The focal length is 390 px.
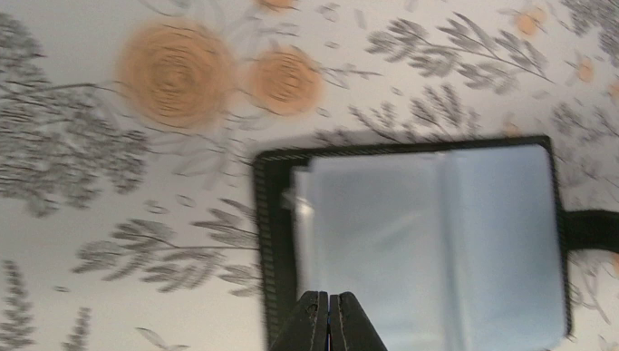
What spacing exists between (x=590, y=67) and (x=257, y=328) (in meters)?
0.226

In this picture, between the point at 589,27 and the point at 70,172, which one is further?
the point at 589,27

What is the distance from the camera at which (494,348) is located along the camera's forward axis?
17.0 cm

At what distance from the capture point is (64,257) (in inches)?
5.31

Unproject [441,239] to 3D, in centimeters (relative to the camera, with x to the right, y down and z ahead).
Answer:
(5.7, 2.8, 16.8)

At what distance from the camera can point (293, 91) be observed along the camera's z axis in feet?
0.532

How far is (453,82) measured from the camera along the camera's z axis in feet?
0.611

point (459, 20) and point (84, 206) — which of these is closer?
point (84, 206)

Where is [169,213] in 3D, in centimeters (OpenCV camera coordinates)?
(-5.1, 1.4, 14.5)

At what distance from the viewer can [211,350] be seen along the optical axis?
0.483ft

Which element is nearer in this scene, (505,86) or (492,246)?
(492,246)

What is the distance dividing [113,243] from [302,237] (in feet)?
0.224

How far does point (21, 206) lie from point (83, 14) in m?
0.069

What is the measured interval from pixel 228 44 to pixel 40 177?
81mm

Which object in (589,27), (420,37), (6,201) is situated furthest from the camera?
(589,27)

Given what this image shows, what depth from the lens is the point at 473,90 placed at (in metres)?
0.190

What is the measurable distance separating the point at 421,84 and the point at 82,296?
16.1cm

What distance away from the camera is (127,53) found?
0.144 meters

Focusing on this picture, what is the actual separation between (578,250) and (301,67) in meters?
0.175

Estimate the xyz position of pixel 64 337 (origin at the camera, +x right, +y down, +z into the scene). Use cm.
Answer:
(-8.2, 5.4, 13.4)

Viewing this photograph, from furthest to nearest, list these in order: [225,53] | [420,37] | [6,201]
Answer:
1. [420,37]
2. [225,53]
3. [6,201]

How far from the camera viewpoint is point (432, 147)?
18.1 cm

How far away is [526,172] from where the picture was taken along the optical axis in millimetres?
182
